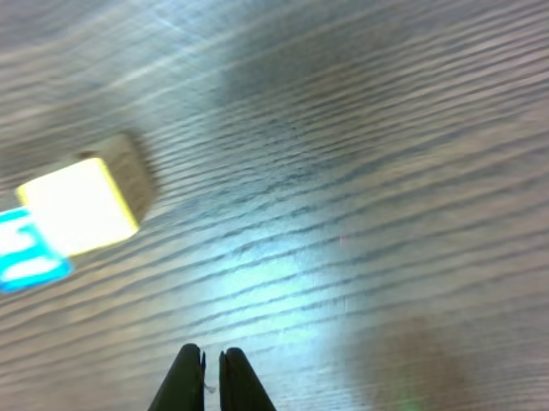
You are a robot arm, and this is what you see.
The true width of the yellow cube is 3 centimetres.
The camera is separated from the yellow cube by 13 centimetres.
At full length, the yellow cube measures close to 4 centimetres.
